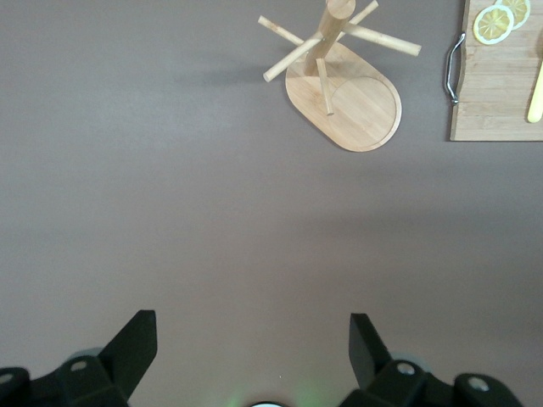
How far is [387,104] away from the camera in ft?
1.865

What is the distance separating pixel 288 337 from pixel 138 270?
0.331 meters

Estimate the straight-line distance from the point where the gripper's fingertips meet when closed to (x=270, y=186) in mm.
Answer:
457

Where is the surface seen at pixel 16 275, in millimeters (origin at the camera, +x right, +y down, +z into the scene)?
(-515, 138, 651)

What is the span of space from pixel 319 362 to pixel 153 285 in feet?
1.244

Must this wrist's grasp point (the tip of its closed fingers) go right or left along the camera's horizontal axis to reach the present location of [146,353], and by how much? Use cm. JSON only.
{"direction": "left", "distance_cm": 4.5}

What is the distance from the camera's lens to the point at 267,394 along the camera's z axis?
70.7cm

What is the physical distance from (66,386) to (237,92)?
1.777 feet

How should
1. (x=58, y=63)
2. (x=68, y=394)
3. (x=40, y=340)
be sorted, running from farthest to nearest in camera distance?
(x=40, y=340)
(x=58, y=63)
(x=68, y=394)

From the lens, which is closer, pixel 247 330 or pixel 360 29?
pixel 360 29

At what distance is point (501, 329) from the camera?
0.669 metres

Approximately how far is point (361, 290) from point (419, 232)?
158 mm

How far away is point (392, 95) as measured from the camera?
22.25 inches

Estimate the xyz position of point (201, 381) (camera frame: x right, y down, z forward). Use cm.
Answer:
(-15.6, 37.6, 70.2)

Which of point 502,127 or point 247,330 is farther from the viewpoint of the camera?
point 247,330

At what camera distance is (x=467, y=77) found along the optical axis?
0.551 metres

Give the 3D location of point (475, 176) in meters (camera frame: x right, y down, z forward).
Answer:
(0.372, -0.056, 0.603)

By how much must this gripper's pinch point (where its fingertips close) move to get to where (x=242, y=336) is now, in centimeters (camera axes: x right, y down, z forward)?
(-5.5, 20.4, 51.3)

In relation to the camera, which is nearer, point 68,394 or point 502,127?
point 68,394

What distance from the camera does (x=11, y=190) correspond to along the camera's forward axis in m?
0.614

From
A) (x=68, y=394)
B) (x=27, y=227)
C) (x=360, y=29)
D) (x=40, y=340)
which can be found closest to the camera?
(x=68, y=394)

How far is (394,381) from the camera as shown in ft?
0.324

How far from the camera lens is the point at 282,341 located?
0.679 metres

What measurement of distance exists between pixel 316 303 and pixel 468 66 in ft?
1.664

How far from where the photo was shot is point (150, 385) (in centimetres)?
70.5

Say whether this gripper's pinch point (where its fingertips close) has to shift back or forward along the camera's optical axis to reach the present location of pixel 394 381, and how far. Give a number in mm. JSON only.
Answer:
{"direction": "back", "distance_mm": 65}

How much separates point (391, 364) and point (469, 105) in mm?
587
